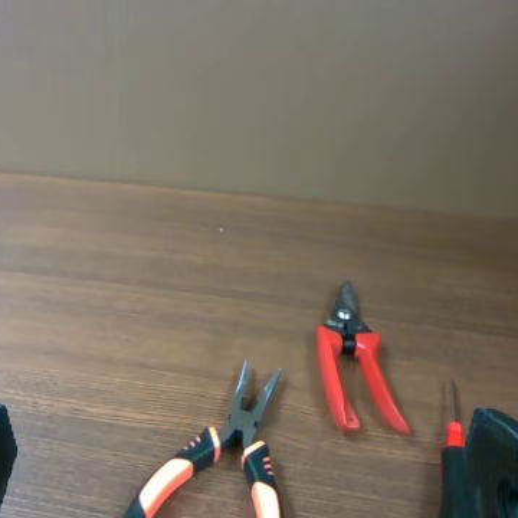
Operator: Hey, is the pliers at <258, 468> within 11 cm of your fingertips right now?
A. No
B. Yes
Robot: A
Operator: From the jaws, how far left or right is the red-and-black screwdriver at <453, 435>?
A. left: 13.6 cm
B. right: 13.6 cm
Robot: B
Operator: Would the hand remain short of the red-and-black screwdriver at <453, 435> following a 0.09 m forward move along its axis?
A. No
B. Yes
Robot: B
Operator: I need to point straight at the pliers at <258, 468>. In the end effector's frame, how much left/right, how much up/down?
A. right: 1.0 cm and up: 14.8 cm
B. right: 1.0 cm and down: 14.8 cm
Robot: B
